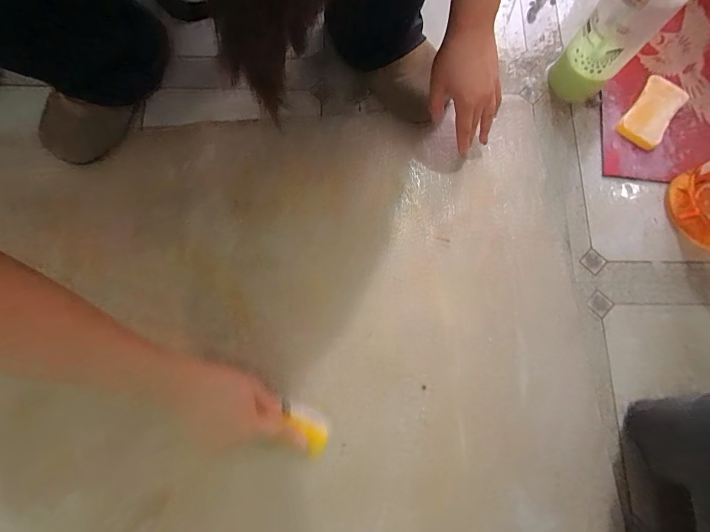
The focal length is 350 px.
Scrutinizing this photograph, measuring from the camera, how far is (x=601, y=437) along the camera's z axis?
0.402 meters

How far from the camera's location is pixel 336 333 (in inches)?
16.69

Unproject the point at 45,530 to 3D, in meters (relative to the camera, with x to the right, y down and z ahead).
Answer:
(-0.336, 0.288, 0.379)

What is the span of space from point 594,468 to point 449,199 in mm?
355

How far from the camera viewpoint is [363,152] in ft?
1.569

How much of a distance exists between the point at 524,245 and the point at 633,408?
220 millimetres

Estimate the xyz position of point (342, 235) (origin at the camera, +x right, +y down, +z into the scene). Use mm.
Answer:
(-16, -39, 447)

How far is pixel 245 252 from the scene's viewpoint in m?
0.443

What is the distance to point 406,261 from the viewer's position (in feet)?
1.441

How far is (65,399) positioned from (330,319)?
12.44 inches

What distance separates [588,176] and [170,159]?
562 mm

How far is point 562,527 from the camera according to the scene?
1.237ft

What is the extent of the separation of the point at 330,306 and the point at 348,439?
0.153 meters

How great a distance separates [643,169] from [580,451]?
0.377 meters

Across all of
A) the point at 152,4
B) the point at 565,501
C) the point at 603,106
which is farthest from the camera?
the point at 603,106

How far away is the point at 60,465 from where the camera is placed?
391 millimetres

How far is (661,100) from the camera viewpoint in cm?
48.5

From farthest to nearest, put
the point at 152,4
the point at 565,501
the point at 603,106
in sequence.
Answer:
the point at 603,106, the point at 152,4, the point at 565,501

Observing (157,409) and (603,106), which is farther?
(603,106)

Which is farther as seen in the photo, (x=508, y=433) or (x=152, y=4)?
(x=152, y=4)

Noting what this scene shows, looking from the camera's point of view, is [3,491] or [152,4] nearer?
[3,491]

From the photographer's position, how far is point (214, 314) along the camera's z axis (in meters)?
0.425

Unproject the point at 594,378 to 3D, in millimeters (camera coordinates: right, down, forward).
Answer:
(286, 134, 416)
